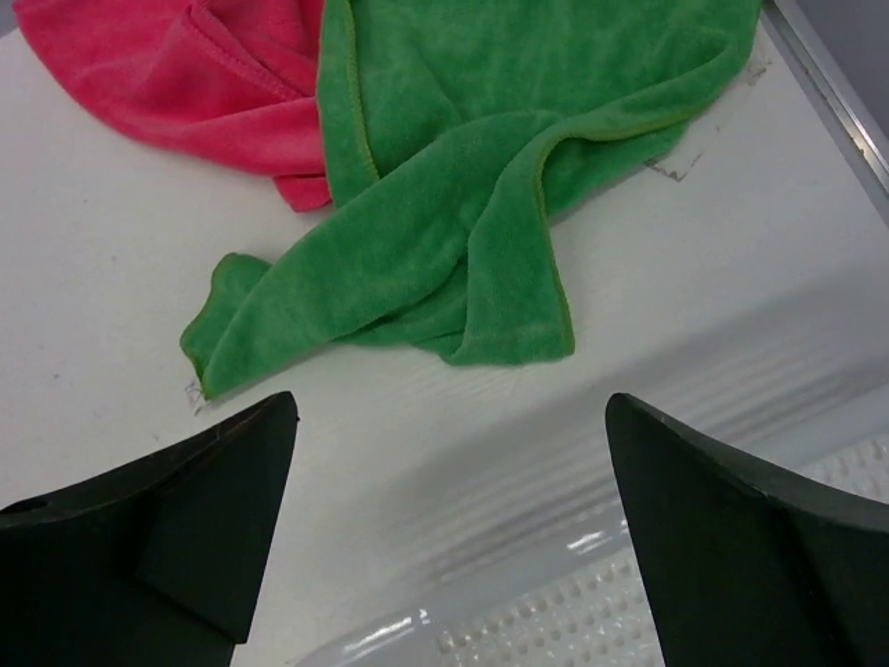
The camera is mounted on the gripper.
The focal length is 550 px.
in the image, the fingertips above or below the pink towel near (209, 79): below
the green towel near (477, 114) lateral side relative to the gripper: right
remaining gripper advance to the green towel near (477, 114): 21 centimetres
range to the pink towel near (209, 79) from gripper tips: 25 centimetres
